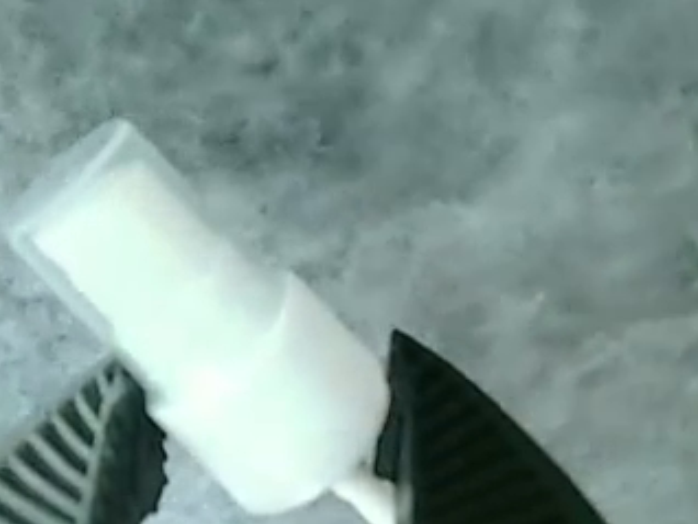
Estimate the extra distance from the camera to the point at (x=249, y=522) compared with the point at (x=569, y=20).
Answer:
roughly 38 millimetres
Estimate the extra distance from the camera to the point at (x=27, y=305) compared with the point at (x=3, y=18).
Answer:
roughly 21 millimetres
Estimate the extra distance from the camera to the point at (x=453, y=163) compared with the point at (x=404, y=428).
Answer:
roughly 27 millimetres
How far away from the viewer does the point at (x=25, y=42) sit?
Answer:
roughly 128 millimetres
Calculate the distance from the point at (x=25, y=42) to the point at (x=27, y=305).
Answer:
roughly 41 millimetres
